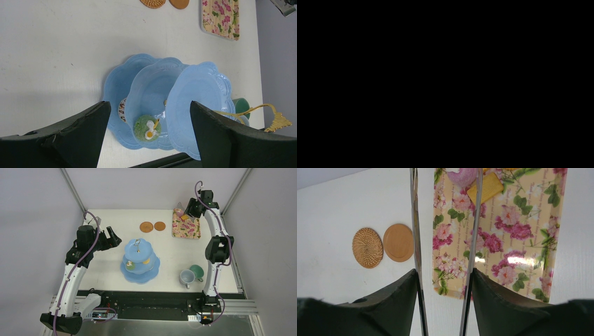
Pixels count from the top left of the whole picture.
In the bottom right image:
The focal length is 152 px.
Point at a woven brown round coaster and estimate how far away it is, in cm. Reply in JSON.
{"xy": [367, 248], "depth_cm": 39.6}
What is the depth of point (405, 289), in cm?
10.1
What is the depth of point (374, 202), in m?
0.375
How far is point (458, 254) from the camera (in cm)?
30.9
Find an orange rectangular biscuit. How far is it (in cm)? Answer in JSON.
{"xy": [487, 187], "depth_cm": 26.2}
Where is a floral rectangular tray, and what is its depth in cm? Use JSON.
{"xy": [507, 238], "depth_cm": 26.9}
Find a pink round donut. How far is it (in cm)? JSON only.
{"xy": [461, 175], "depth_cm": 25.2}
